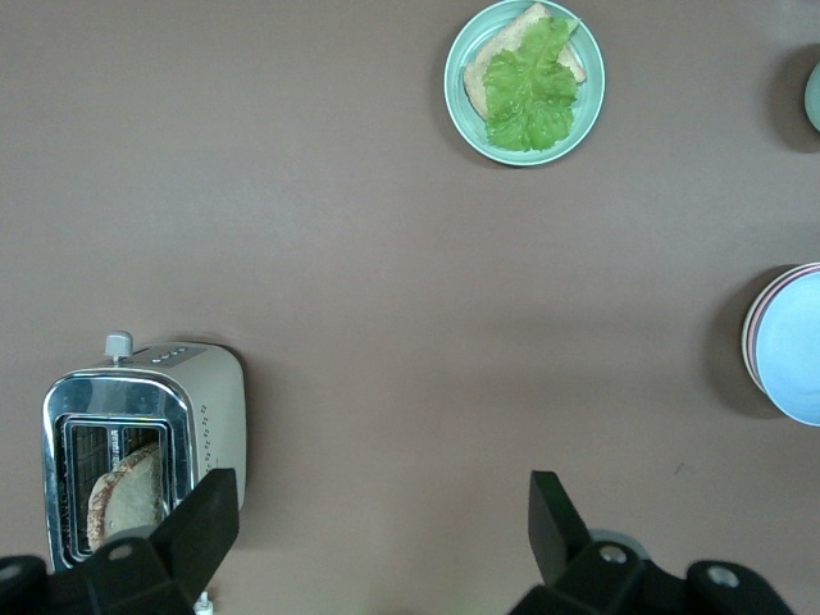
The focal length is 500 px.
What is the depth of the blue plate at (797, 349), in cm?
64.5
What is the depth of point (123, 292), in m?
0.646
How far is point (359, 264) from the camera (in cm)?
64.7
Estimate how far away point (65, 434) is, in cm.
49.6
